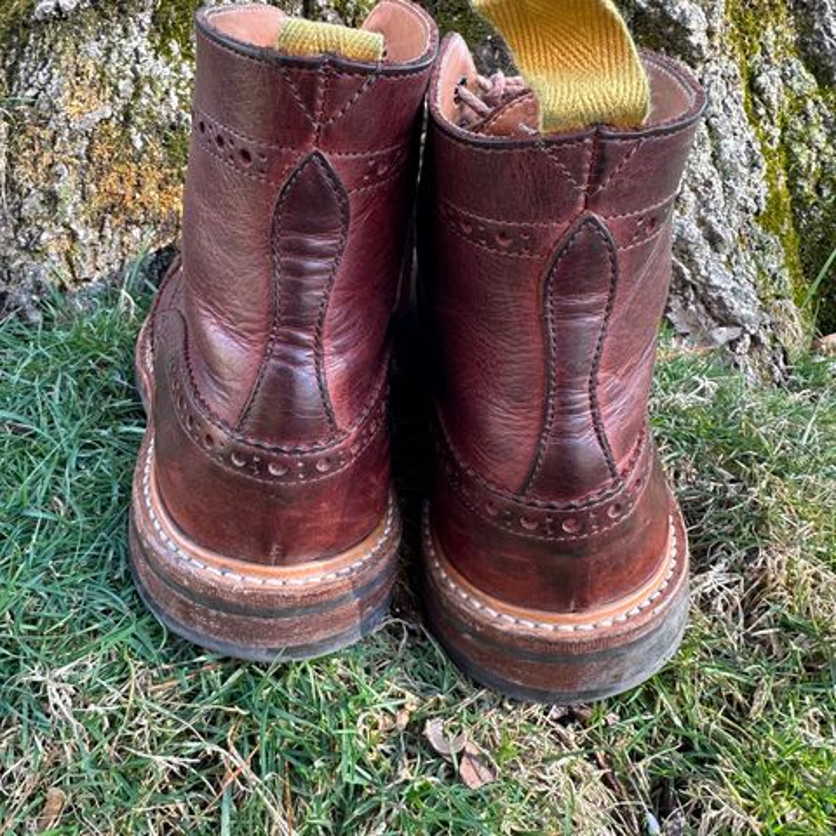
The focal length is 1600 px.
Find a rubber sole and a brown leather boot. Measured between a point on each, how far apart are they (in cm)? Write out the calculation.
Rubber sole: pixel (251, 587), depth: about 47.7 cm
Brown leather boot: pixel (552, 385), depth: about 45.8 cm
Difference across the image: about 10.7 cm
Depth difference = 47.7 - 45.8 = 1.9 cm
Total distance = sqrt(difference across the image^2 + depth difference^2) = sqrt(10.7^2 + 1.9^2) = 10.9 cm
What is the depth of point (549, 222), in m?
0.435
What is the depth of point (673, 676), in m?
0.520
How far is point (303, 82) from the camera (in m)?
0.423
